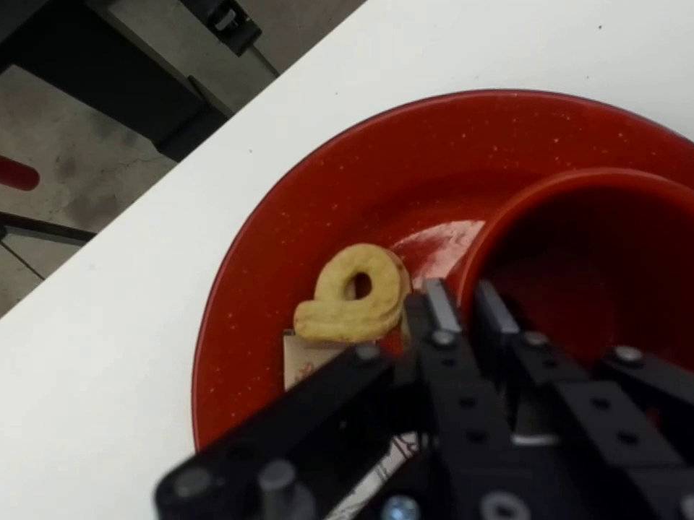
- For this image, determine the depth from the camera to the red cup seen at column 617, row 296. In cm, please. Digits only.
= 21
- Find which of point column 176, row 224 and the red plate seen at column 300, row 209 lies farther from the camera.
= point column 176, row 224
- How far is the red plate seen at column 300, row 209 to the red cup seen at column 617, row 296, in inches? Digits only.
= 5
